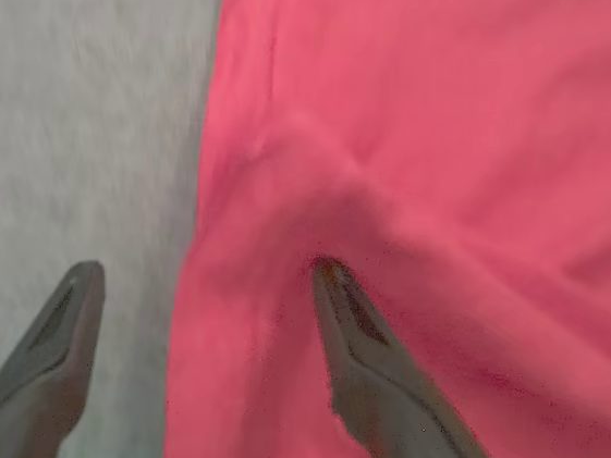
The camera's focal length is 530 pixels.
Measured from the camera, the spot at (132, 51) is 143 mm away.
Measured from the camera, the spot at (153, 286) is 123 mm away.
Measured from the camera, the spot at (135, 143) is 134 mm away.
Measured from the camera, the spot at (392, 140) is 173 mm away.
Measured from the camera, the spot at (319, 71) is 170 mm away.
Measured from the camera, the spot at (350, 36) is 180 mm away.
From the viewpoint of this photo, the spot at (330, 76) is 171 mm away.
The distance from the spot at (153, 286) to the spot at (132, 51) is 67 mm.
